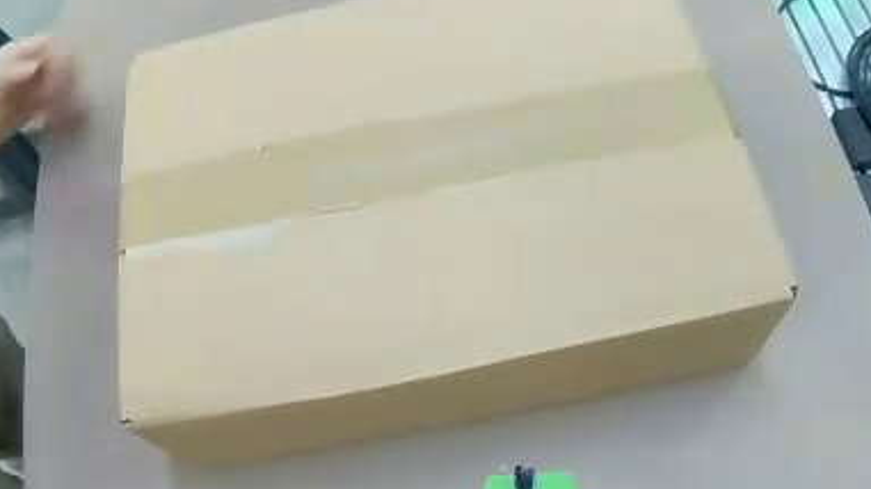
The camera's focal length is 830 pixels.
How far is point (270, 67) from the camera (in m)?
0.481
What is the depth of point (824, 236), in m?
0.516
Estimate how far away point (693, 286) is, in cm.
40.2
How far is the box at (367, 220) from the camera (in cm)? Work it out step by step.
True size ≈ 35.1 cm
Edge pixels: (119, 270), (742, 145)
Size in the image = √((742 − 119)² + (270 − 145)²) = 635 px
Distance from the camera = focal length × true size ÷ size in the image = 830 × 35.1 ÷ 635 = 45.9 cm
